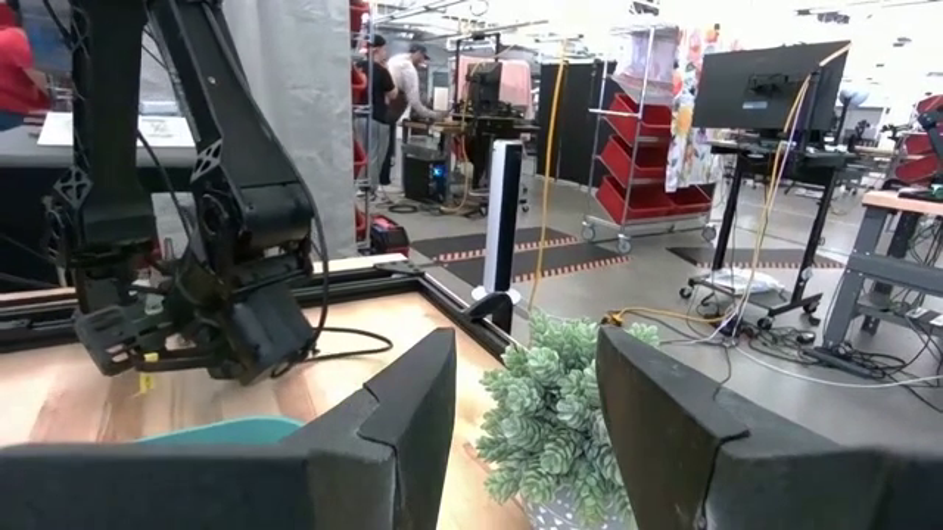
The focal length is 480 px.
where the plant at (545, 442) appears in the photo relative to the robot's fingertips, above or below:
Below
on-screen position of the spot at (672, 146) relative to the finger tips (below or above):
Above
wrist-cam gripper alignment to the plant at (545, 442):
Right: 3cm and down: 13cm
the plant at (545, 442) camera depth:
26cm
